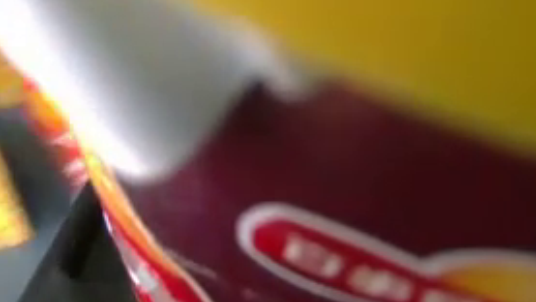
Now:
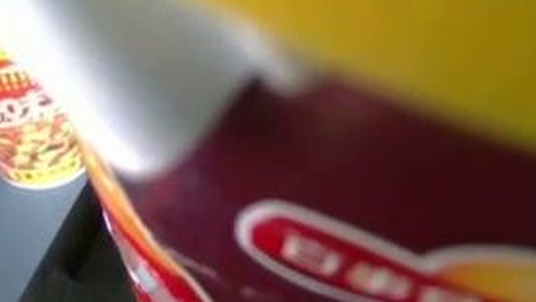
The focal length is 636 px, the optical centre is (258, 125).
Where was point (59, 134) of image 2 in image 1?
hidden
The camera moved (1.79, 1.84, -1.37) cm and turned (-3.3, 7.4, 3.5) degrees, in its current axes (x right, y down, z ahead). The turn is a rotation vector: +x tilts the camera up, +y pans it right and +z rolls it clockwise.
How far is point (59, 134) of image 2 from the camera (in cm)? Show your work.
Match in image 1: hidden, so can't triangulate
Depth ~ 32.9 cm
